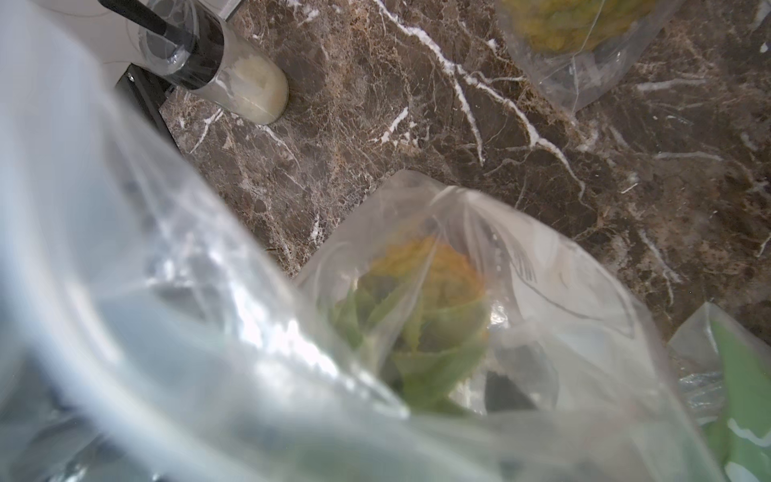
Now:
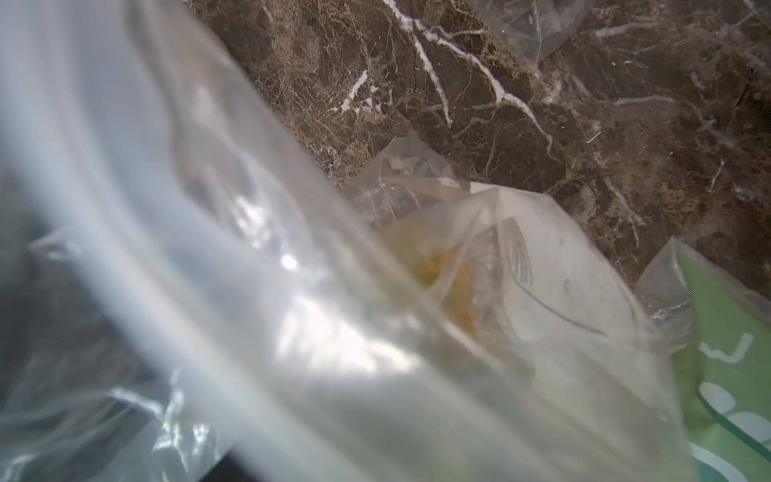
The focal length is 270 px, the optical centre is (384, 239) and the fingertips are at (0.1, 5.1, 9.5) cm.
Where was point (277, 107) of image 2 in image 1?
[324, 134]
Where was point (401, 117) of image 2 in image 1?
[436, 152]
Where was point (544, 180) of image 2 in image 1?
[574, 225]
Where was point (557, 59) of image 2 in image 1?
[595, 109]
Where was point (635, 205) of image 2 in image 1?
[670, 261]
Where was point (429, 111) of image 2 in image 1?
[463, 149]
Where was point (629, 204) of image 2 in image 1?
[664, 259]
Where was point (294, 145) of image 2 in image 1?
[335, 168]
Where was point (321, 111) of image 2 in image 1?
[362, 140]
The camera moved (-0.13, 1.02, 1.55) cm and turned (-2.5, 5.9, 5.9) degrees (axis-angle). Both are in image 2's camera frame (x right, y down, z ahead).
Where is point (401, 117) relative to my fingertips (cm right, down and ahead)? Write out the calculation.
Same point in image 1: (436, 152)
Lens distortion: small, but non-square pixels can throw off triangulation
Depth ≈ 24.7 cm
Right of the camera ≈ 1.6 cm
Down from the camera ≈ -10.4 cm
Offset = (right, down, depth) − fingertips = (1.6, -10.4, 24.7) − (0.1, 5.1, 9.5) = (1.5, -15.5, 15.2) cm
Between the fingers? no
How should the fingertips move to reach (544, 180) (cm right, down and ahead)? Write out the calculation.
Same point in image 1: (574, 225)
Lens distortion: small, but non-square pixels can throw off triangulation
Depth ≈ 23.3 cm
Right of the camera ≈ 13.9 cm
Down from the camera ≈ -4.7 cm
Offset = (right, down, depth) − fingertips = (13.9, -4.7, 23.3) − (0.1, 5.1, 9.5) = (13.8, -9.8, 13.8) cm
Between the fingers? no
